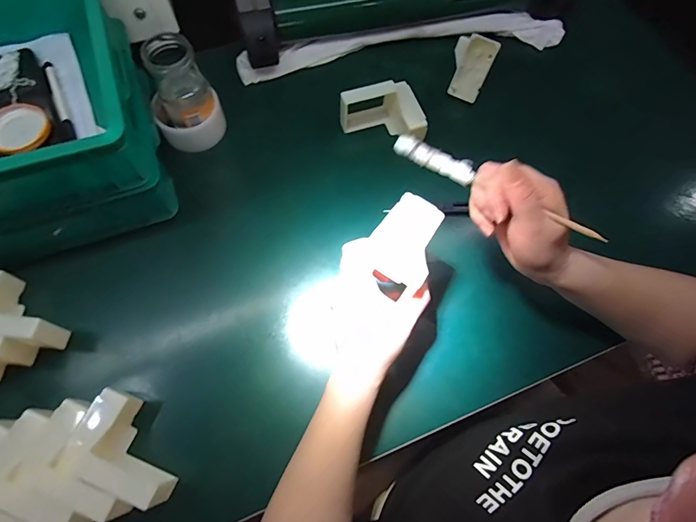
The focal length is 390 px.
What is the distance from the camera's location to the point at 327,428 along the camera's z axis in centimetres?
35.0

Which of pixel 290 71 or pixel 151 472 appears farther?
pixel 290 71

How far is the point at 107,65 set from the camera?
0.382 m

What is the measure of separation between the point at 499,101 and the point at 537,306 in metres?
0.389

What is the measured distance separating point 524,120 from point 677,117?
0.206 metres

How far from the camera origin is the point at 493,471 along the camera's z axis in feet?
0.977

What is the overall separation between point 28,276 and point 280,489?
0.374m

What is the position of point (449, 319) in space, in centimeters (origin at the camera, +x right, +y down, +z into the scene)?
(11.8, 6.8, 45.7)

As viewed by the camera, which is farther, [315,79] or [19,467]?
[315,79]

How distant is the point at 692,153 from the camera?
58.0 centimetres

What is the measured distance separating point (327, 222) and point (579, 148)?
0.442 metres

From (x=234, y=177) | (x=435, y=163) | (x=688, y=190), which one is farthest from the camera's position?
(x=688, y=190)

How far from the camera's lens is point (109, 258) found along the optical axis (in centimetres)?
50.8

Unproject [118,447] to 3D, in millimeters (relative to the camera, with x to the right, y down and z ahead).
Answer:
(-225, 182, 386)

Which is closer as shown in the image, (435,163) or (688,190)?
(435,163)

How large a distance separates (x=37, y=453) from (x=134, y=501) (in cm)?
9.9

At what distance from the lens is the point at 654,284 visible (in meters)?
0.358

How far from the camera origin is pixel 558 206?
0.331 metres

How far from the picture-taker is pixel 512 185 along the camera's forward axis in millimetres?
325

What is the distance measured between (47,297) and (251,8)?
0.429 meters

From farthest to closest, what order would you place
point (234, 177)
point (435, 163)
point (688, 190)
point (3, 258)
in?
1. point (688, 190)
2. point (234, 177)
3. point (3, 258)
4. point (435, 163)

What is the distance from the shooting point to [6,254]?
0.436 m

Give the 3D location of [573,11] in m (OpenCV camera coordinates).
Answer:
(0.333, -0.369, 0.583)
